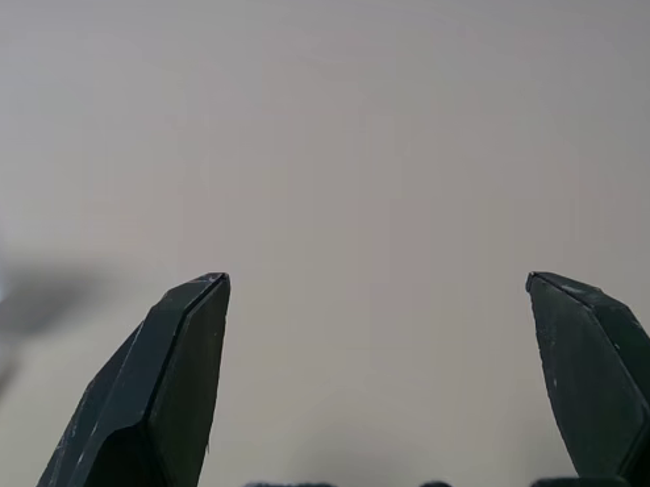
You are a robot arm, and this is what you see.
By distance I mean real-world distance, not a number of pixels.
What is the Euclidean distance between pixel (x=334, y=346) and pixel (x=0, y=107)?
Roughly 33.6 cm.
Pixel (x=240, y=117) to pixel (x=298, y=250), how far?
approx 15.4 cm
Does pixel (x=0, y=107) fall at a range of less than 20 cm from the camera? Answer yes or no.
No
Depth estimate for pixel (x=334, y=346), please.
Pixel (x=334, y=346) sits about 22.3 cm away.
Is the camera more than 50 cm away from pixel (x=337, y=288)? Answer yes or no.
No
